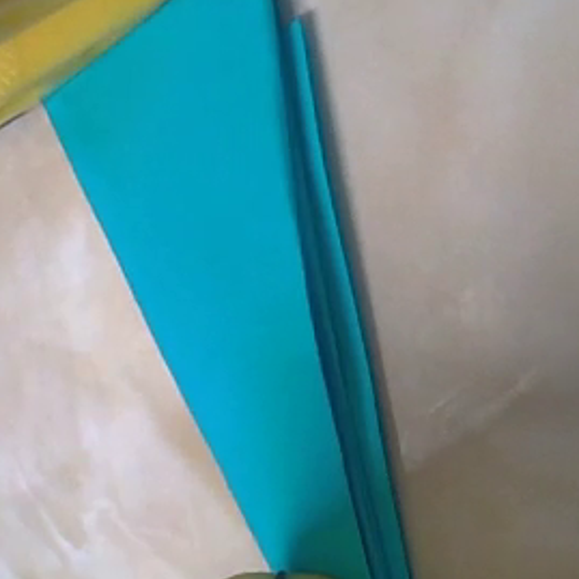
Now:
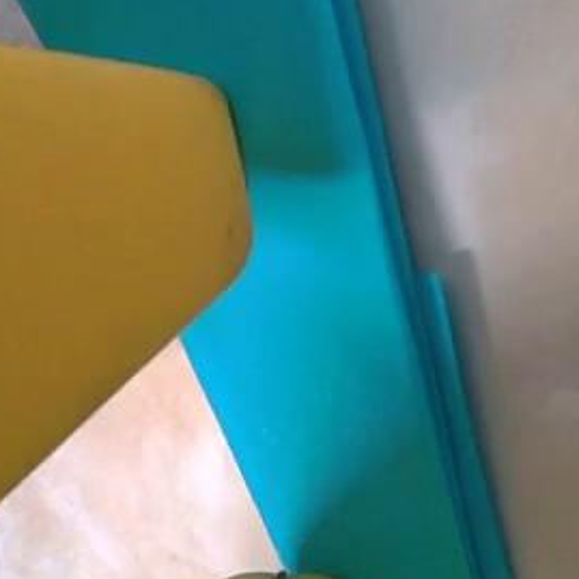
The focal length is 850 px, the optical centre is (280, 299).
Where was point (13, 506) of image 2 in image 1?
out of view
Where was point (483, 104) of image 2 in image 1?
out of view
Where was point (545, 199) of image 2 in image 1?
out of view
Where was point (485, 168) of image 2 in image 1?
out of view
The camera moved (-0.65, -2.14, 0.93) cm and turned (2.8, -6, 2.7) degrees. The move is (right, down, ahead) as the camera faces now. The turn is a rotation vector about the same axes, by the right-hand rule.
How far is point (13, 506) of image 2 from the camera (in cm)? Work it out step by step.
Match in image 1: out of view, so can't triangulate
Depth ~ 17.1 cm
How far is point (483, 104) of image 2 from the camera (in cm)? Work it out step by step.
Match in image 1: out of view, so can't triangulate
Depth ~ 6.8 cm
